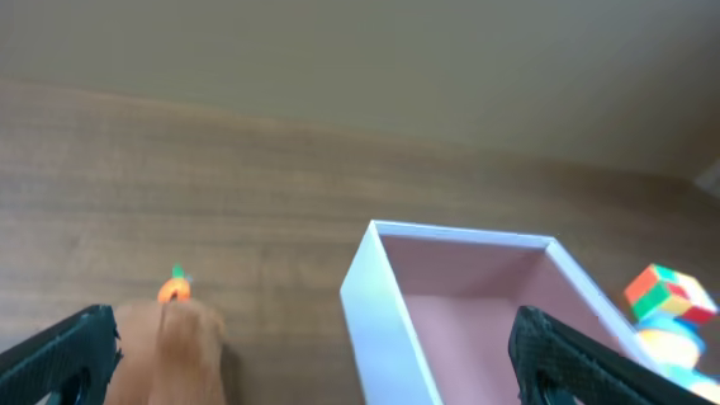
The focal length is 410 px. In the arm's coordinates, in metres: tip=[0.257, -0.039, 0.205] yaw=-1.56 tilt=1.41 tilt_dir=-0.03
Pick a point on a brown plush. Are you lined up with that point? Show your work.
Brown plush: at (166, 376)
Where the gripper would land if lowered straight down: below the picture
Gap right in the picture: about -0.042 m
Gap up in the picture: about 0.051 m
Picture right, in the arm's axes = (cos(yaw), sin(yaw)) = (cos(-1.56), sin(-1.56)) = (0.011, -1.000)
Picture up, in the arm's axes = (-sin(yaw), cos(yaw)) = (1.000, 0.011)
Move = gap right * picture right + gap up * picture up = -0.042 * (0.011, -1.000) + 0.051 * (1.000, 0.011) = (0.051, 0.043) m
New position = tip + move = (0.257, -0.039) + (0.051, 0.043) = (0.308, 0.004) m
Length of the move = sqrt(0.051^2 + 0.043^2) = 0.067 m
Lined up (within 0.02 m)? 0.067 >= 0.02, so no
